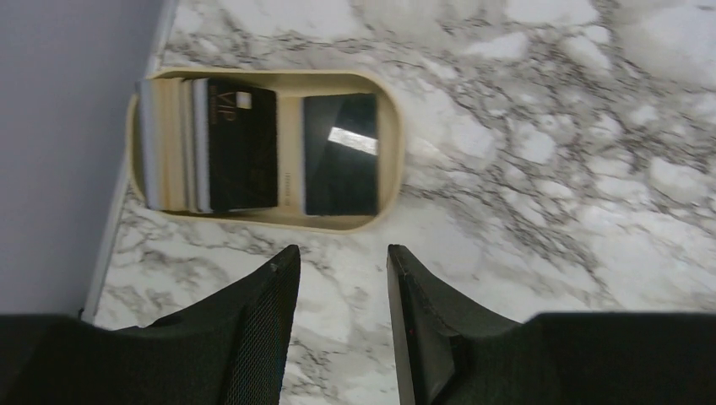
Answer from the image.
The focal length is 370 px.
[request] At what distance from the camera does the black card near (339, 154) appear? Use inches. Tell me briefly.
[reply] The black card near (339, 154) sits 10.3 inches from the camera.
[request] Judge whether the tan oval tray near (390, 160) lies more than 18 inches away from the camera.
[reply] No.
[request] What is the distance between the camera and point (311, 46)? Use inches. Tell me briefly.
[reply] Point (311, 46) is at a depth of 10.6 inches.
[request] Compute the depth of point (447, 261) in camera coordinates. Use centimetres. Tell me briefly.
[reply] Along the camera's viewing axis, point (447, 261) is 26.5 centimetres out.
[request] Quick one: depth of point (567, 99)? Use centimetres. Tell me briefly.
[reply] In camera coordinates, point (567, 99) has a depth of 24.3 centimetres.
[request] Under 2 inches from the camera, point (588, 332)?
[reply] Yes.
